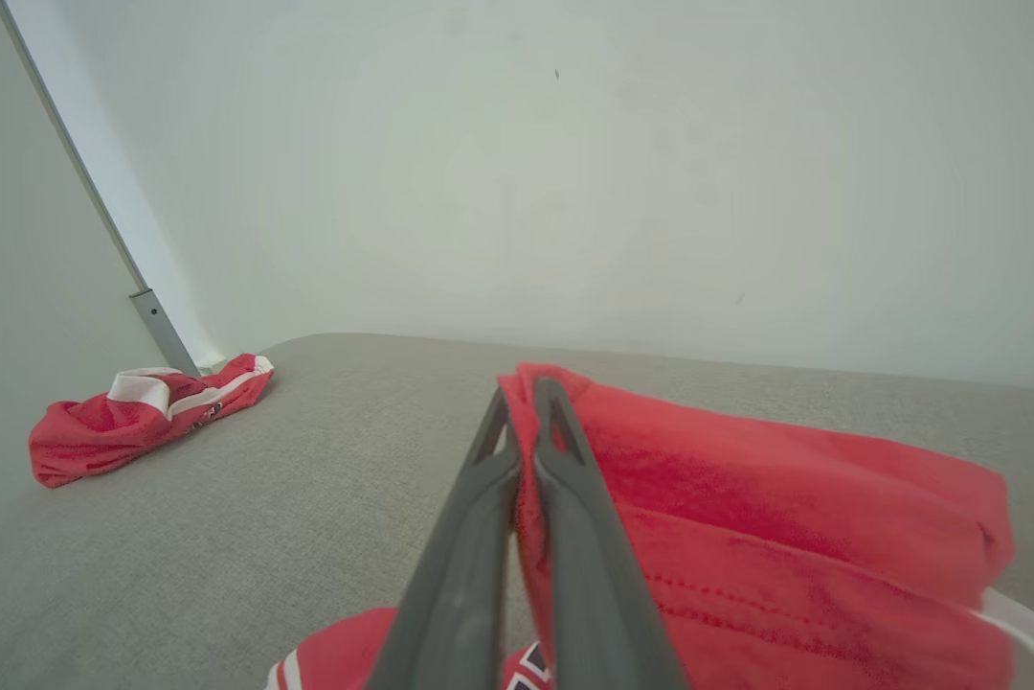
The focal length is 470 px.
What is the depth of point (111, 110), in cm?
83.8
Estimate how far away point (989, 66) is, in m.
0.35
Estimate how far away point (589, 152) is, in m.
0.52
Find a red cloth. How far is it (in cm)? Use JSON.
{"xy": [160, 403], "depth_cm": 38.9}
